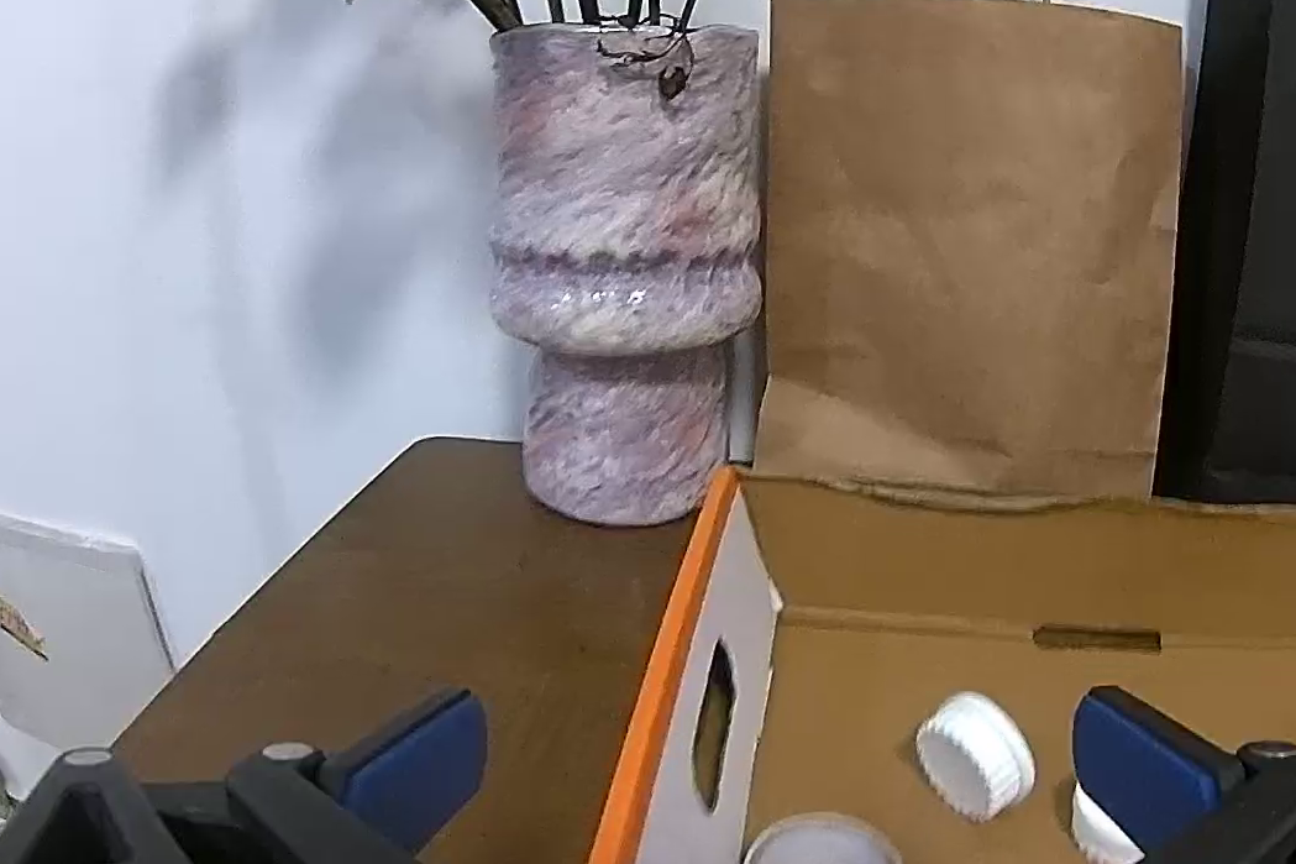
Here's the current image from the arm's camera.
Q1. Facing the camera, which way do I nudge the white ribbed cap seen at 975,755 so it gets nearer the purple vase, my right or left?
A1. right

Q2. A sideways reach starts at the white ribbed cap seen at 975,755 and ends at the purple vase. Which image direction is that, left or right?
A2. left

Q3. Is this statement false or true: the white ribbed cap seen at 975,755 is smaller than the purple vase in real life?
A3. true

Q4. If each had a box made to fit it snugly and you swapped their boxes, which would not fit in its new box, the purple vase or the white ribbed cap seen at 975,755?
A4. the purple vase

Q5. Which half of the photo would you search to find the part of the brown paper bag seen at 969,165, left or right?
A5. right

